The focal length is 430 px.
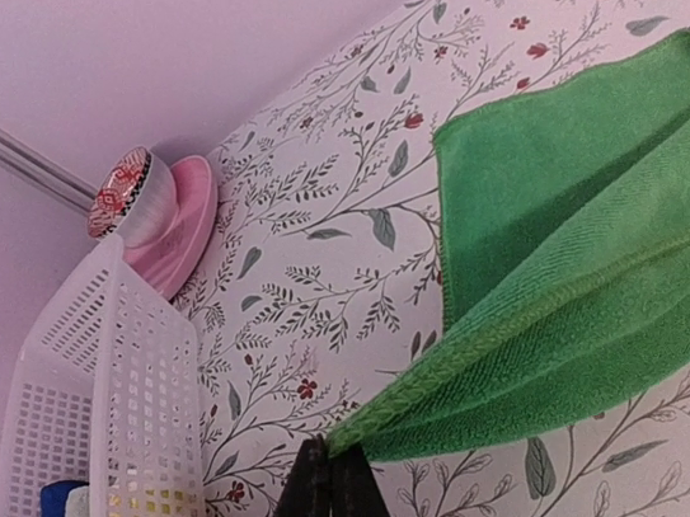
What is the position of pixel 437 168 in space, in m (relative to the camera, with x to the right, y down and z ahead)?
(0.060, -0.058, 0.272)

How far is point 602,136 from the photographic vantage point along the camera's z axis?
0.20 m

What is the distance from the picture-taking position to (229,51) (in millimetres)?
428

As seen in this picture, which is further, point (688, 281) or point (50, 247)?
point (50, 247)

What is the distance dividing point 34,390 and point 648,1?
2.128 feet

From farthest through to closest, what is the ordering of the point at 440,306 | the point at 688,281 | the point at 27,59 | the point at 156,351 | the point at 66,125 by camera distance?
the point at 66,125 → the point at 27,59 → the point at 156,351 → the point at 440,306 → the point at 688,281

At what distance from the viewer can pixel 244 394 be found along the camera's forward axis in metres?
0.29

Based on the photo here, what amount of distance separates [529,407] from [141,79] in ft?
1.61

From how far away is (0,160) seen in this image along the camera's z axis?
0.44m

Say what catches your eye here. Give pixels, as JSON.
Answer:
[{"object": "towel", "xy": [563, 268]}]

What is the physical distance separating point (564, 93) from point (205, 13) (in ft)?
1.17

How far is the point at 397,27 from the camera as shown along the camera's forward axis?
0.38 meters

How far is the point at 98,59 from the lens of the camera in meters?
0.40

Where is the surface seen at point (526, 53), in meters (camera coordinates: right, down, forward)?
(0.129, -0.142, 0.263)

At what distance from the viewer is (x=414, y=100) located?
1.031 ft

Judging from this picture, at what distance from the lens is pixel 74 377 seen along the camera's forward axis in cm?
40.5

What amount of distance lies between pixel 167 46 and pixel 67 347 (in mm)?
340

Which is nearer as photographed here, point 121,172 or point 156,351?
point 156,351
